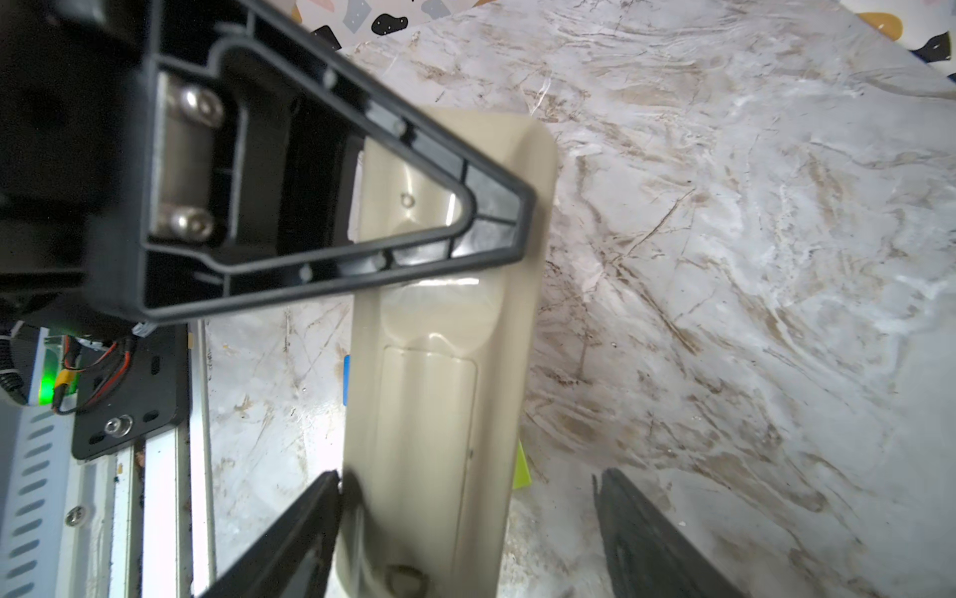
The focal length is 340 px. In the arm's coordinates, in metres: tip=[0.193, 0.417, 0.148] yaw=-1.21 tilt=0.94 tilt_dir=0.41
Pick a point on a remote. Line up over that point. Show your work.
Remote: at (439, 404)
Where the gripper would land: (466, 487)
Error right in the image: about -0.005 m
Error up in the image: about 0.017 m
Image right, in the arm's axes = (cos(yaw), sin(yaw)) = (cos(-1.21), sin(-1.21)) = (0.353, -0.936)
Image up, in the arm's axes = (-sin(yaw), cos(yaw)) = (0.936, 0.353)
Move = error right * image right + error up * image up = -0.005 * (0.353, -0.936) + 0.017 * (0.936, 0.353) = (0.014, 0.011) m
Goal = tip + move = (0.193, 0.417) + (0.014, 0.011) = (0.207, 0.428) m
Distance to move = sqrt(0.014^2 + 0.011^2) = 0.018 m
Lined up already (within 0.02 m)? 0.018 < 0.02, so yes
